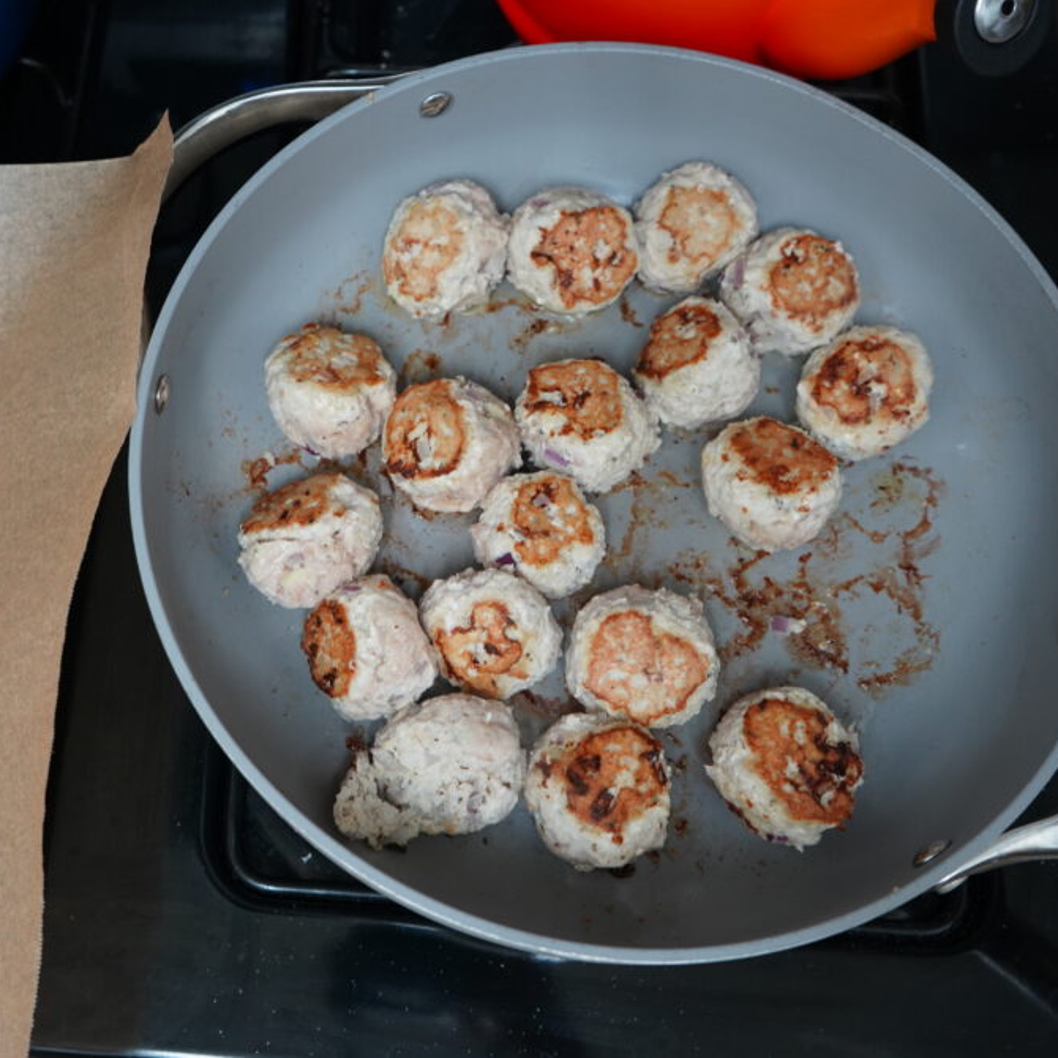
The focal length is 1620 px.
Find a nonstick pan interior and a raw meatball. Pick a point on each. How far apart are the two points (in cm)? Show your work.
Nonstick pan interior: pixel (875, 588), depth ≈ 50.0 cm
Raw meatball: pixel (433, 772), depth ≈ 46.6 cm
Offset across the image ≈ 14.7 cm
Depth offset = 50.0 - 46.6 = 3.4 cm
Total distance = sqrt(offset across the image^2 + depth offset^2) = sqrt(14.7^2 + 3.4^2) = 15.1 cm
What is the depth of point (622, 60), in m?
0.50
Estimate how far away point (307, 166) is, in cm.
50.4
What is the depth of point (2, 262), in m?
0.49
